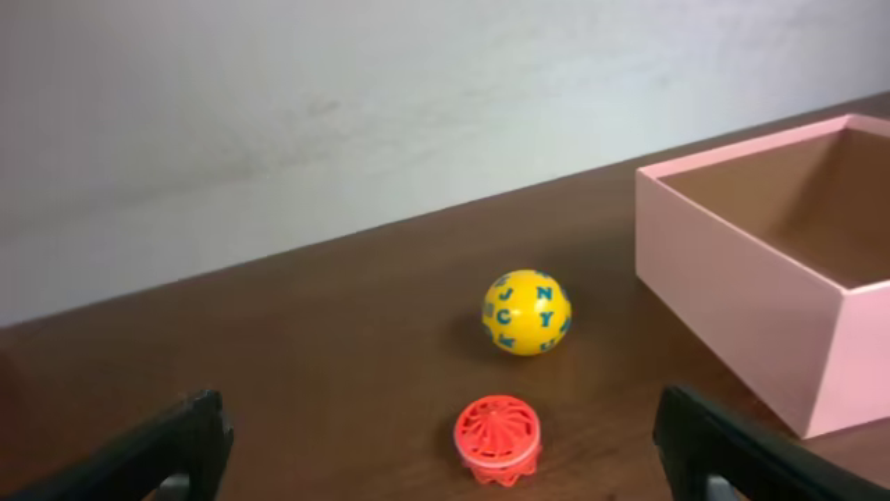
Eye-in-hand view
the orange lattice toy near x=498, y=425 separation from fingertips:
0.20 meters.
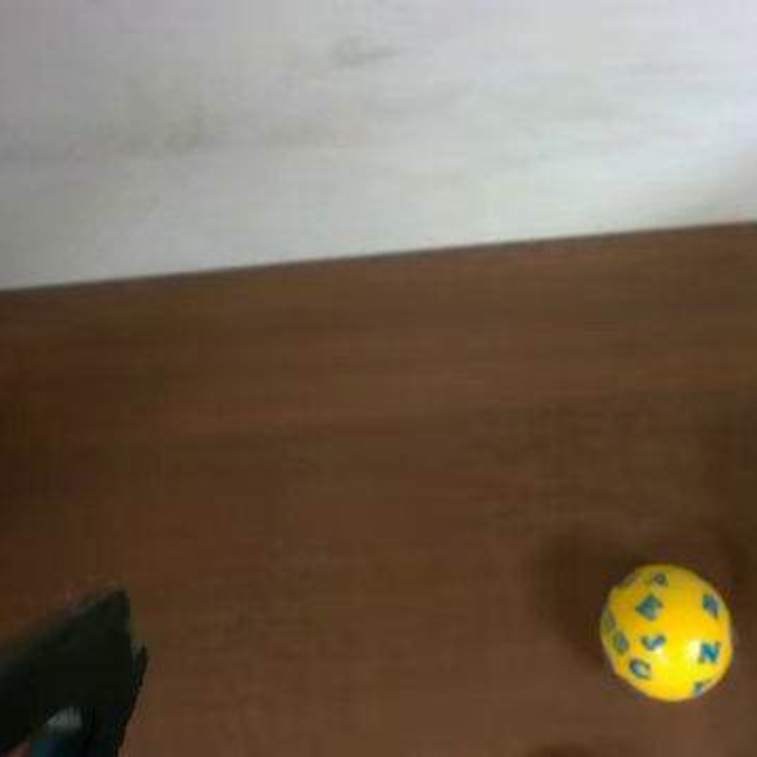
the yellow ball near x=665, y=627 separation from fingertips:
0.27 meters.
